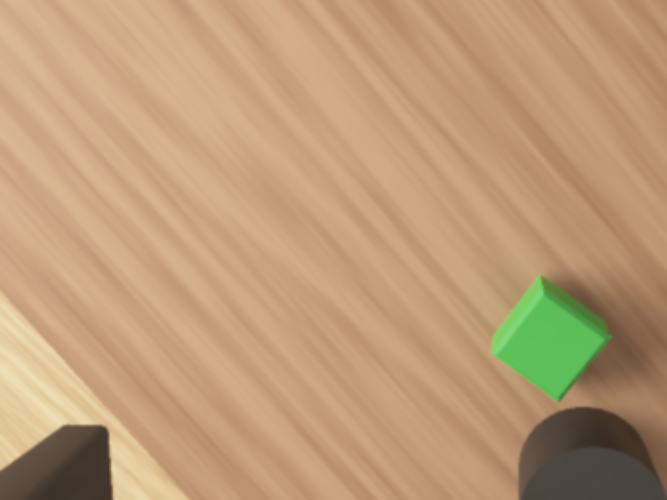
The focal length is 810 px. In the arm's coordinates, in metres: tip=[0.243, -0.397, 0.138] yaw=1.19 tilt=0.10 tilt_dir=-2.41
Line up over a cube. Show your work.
Cube: at (549, 339)
Going straight down, the gripper lands at: (490, 291)
Error right in the image ~ 0.017 m
Error up in the image ~ -0.008 m
Image right, in the arm's axes = (cos(yaw), sin(yaw)) = (cos(1.19), sin(1.19)) = (0.372, 0.928)
Image up, in the arm's axes = (-sin(yaw), cos(yaw)) = (-0.928, 0.372)
Move = error right * image right + error up * image up = 0.017 * (0.372, 0.928) + (-0.008) * (-0.928, 0.372) = (0.014, 0.013) m
Goal = tip + move = (0.243, -0.397) + (0.014, 0.013) = (0.257, -0.384) m
Distance to move = sqrt(0.014**2 + 0.013**2) = 0.019 m
Lined up to begin with (within 0.02 m)? 0.019 < 0.02, so yes
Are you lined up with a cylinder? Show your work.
Cylinder: at (590, 499)
Going straight down, the gripper lands at: (490, 291)
Error right in the image ~ 0.030 m
Error up in the image ~ -0.050 m
Image right, in the arm's axes = (cos(yaw), sin(yaw)) = (cos(1.19), sin(1.19)) = (0.372, 0.928)
Image up, in the arm's axes = (-sin(yaw), cos(yaw)) = (-0.928, 0.372)
Move = error right * image right + error up * image up = 0.030 * (0.372, 0.928) + (-0.050) * (-0.928, 0.372) = (0.058, 0.009) m
Goal = tip + move = (0.243, -0.397) + (0.058, 0.009) = (0.301, -0.388) m
Distance to move = sqrt(0.058**2 + 0.009**2) = 0.059 m
Lined up (within 0.02 m)? 0.059 >= 0.02, so no
